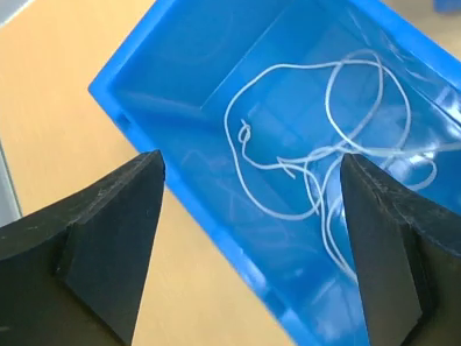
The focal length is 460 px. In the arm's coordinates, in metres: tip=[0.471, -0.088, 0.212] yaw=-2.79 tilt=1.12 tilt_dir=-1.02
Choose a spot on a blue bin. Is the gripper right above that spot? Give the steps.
Blue bin: at (256, 0)
Going straight down, the gripper lands at: (362, 180)
Error right in the image ≈ -0.059 m
Error up in the image ≈ 0.125 m
Image right, in the arm's axes = (cos(yaw), sin(yaw)) = (cos(-2.79), sin(-2.79)) = (-0.939, -0.344)
Image up, in the arm's axes = (-sin(yaw), cos(yaw)) = (0.344, -0.939)
Move = error right * image right + error up * image up = -0.059 * (-0.939, -0.344) + 0.125 * (0.344, -0.939) = (0.098, -0.097) m
Goal = tip + move = (0.471, -0.088) + (0.098, -0.097) = (0.569, -0.185) m
Length of the move = sqrt(0.098^2 + (-0.097)^2) = 0.138 m
Lined up (within 0.02 m)? 0.138 >= 0.02, so no
